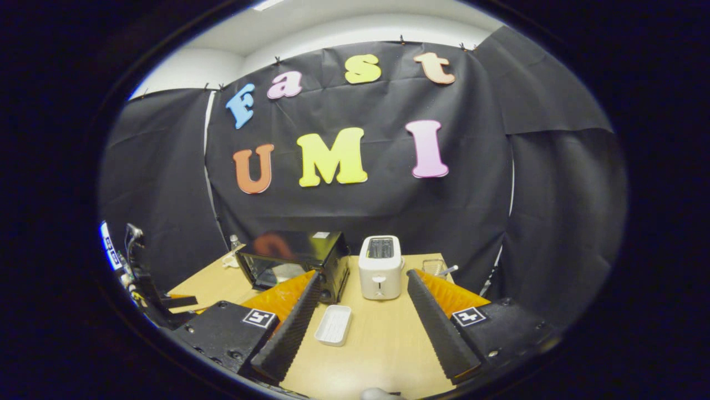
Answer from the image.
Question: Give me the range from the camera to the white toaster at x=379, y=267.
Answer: roughly 44.6 cm

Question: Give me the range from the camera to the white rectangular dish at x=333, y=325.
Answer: roughly 36.6 cm

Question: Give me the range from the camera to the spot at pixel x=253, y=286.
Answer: roughly 50.3 cm

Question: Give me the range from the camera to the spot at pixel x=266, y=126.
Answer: roughly 85.0 cm

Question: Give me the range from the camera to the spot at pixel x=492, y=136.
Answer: roughly 61.3 cm

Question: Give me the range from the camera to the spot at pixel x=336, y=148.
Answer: roughly 82.4 cm

